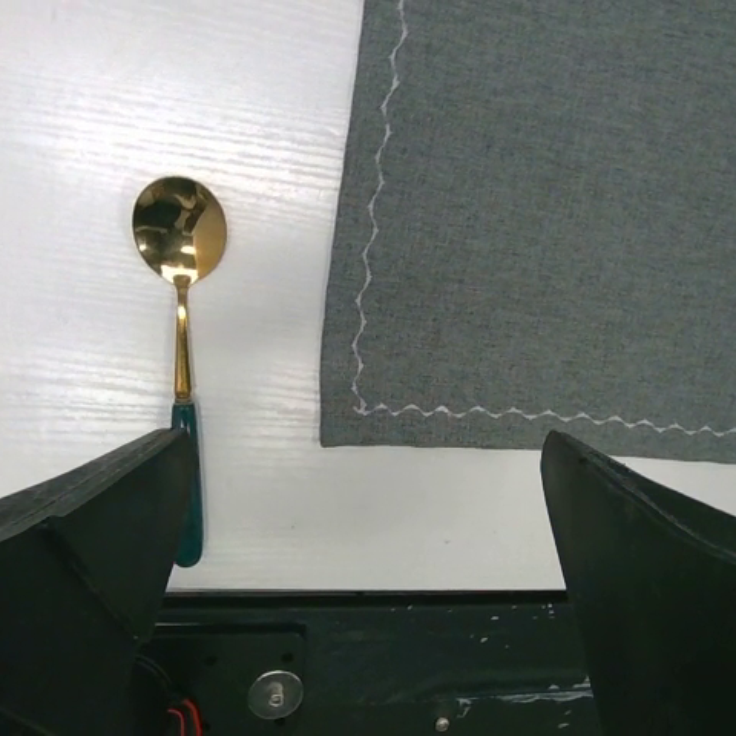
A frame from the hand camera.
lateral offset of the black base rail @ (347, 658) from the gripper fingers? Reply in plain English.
16 mm to the left to line up with the black base rail @ (347, 658).

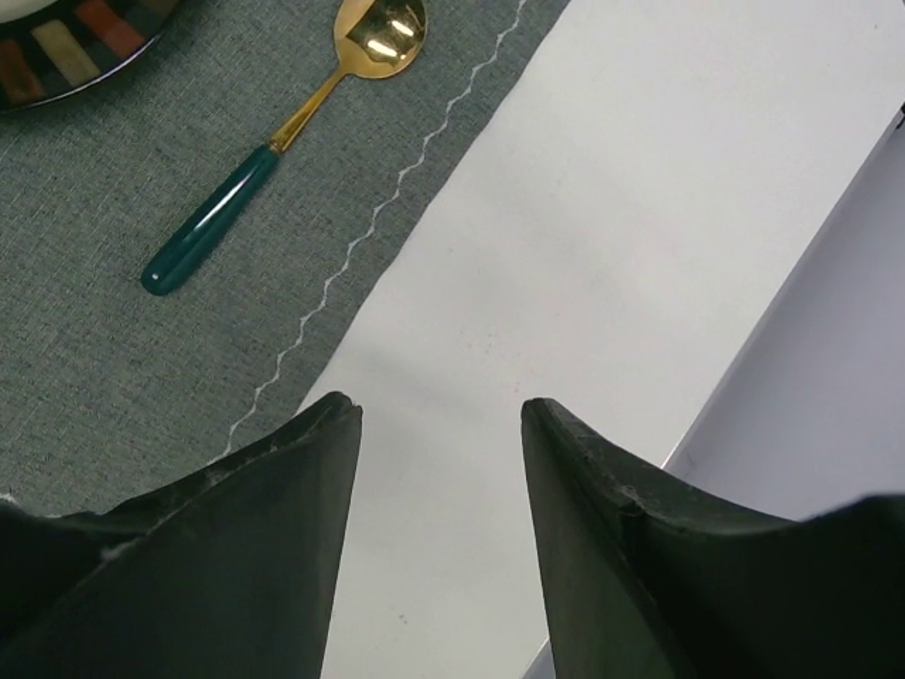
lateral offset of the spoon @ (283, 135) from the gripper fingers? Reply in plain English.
76 mm to the left to line up with the spoon @ (283, 135).

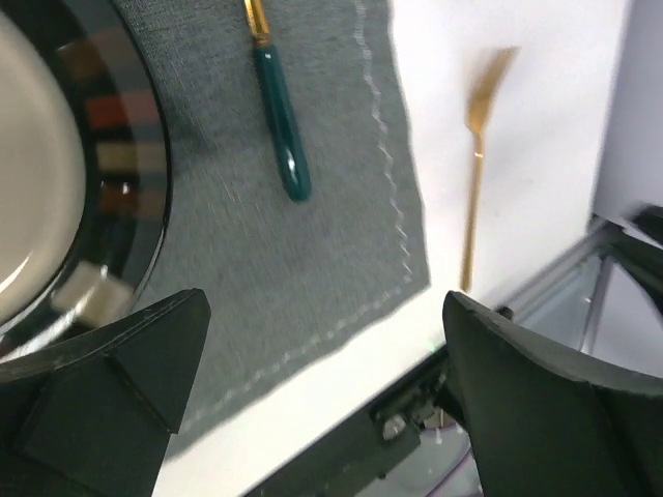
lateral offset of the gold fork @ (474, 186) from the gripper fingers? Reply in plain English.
116 mm to the right to line up with the gold fork @ (474, 186).

